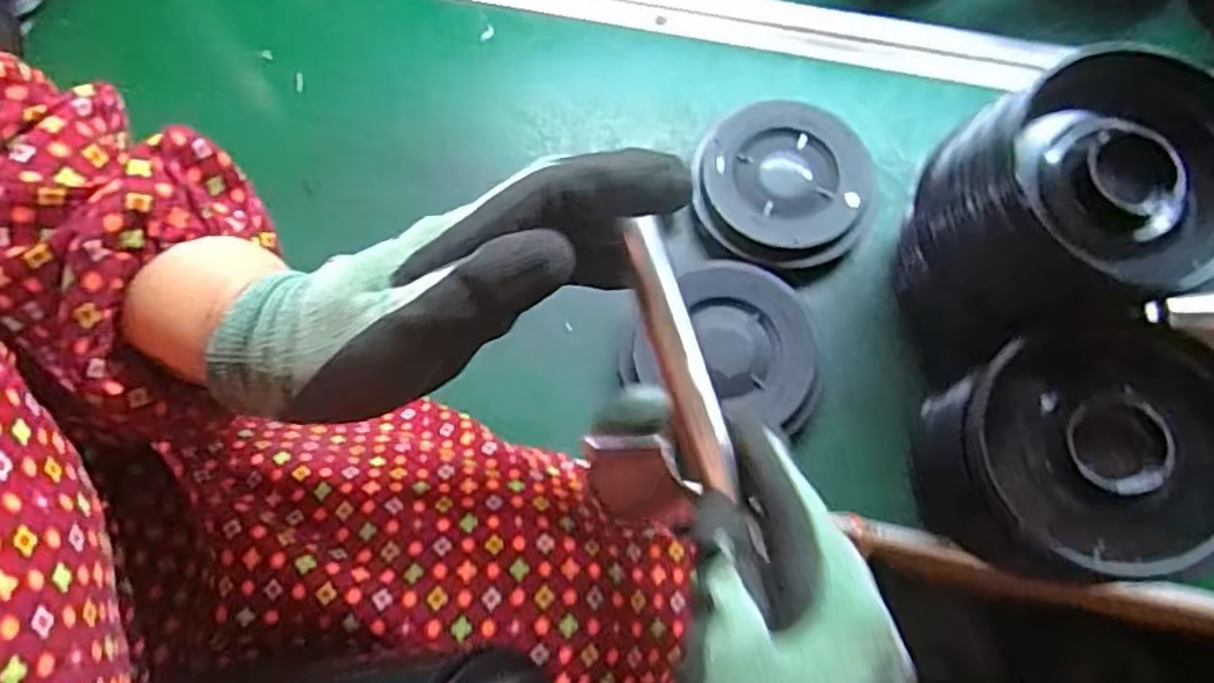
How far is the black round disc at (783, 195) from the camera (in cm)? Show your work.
Endpoints: (695, 184), (874, 184)
Actual span ≈ 12.0 cm
Apparent span = 874 - 695 = 179 px
Focal length ≈ 760 px
Depth = focal length · actual span / apparent span = 760 · 12.0 / 179 = 50.9 cm
